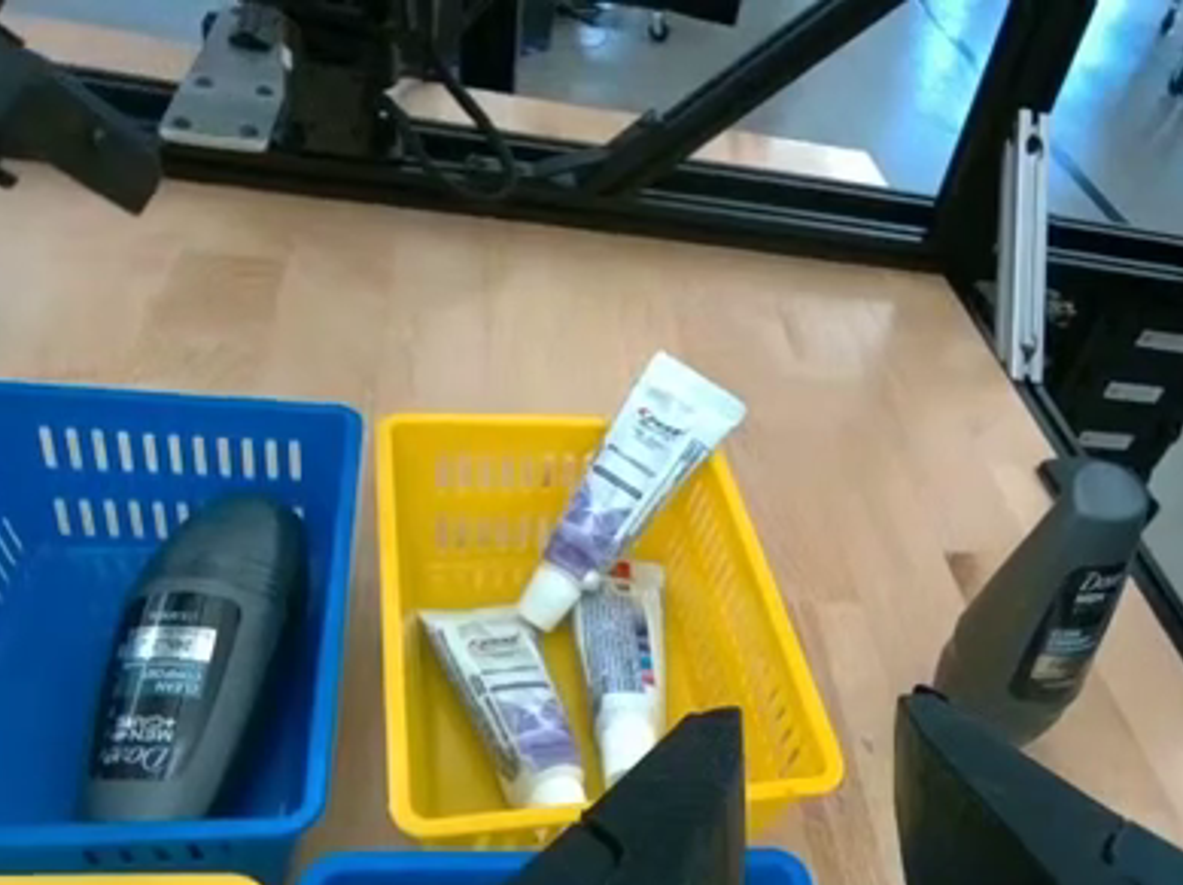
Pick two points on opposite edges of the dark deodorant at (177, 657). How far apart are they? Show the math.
Actual size ≈ 4.1 cm
Opposite edges: (116, 637), (263, 686)
Size in pixels = √((263 − 116)² + (686 − 637)²) = 155 px
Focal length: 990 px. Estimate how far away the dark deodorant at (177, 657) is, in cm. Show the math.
Distance from the camera = focal length × actual size / size in pixels = 990 × 4.1 / 155 = 26.2 cm
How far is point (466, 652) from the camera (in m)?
0.308
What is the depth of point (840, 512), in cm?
42.7
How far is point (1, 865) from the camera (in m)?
0.198
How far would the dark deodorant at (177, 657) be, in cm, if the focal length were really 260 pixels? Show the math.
Distance from the camera = focal length × actual size / size in pixels = 260 × 4.1 / 155 = 6.9 cm
